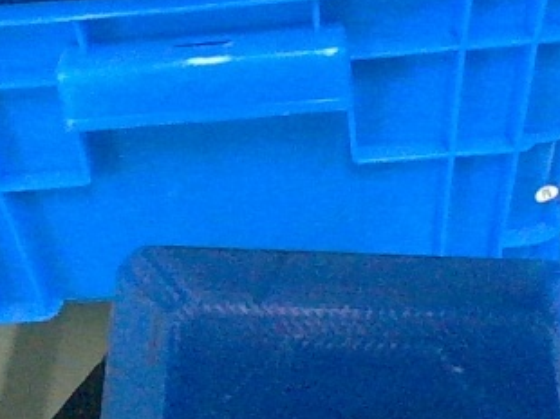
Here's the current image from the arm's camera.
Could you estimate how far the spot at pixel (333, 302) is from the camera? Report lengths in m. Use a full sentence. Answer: Relative to the camera, the spot at pixel (333, 302) sits at a depth of 0.064 metres.
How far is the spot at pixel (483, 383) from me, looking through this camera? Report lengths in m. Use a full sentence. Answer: From the viewpoint of this photo, the spot at pixel (483, 383) is 0.062 metres away.
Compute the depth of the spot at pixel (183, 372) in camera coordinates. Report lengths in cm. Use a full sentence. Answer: In camera coordinates, the spot at pixel (183, 372) has a depth of 6.1 centimetres.
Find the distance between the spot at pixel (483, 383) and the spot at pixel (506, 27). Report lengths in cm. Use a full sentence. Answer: The direct distance between the spot at pixel (483, 383) and the spot at pixel (506, 27) works out to 21.9 centimetres.
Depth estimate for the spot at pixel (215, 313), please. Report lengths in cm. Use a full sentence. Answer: The z-distance from the camera to the spot at pixel (215, 313) is 6.2 centimetres.
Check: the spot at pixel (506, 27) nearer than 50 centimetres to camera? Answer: yes
